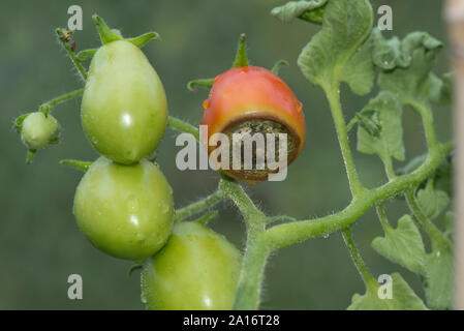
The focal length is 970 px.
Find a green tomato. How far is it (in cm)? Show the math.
Position in the image: (123, 103)
Endpoints: (118, 40), (129, 163)
Apparent span = √((129 − 118)² + (163 − 40)²) = 123 px
True span ≈ 6.0 cm
Distance from the camera = focal length × true span / apparent span = 970 × 6.0 / 123 = 47.3 cm
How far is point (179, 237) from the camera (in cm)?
49.7
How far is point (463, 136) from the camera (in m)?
0.34
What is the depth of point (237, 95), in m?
0.48
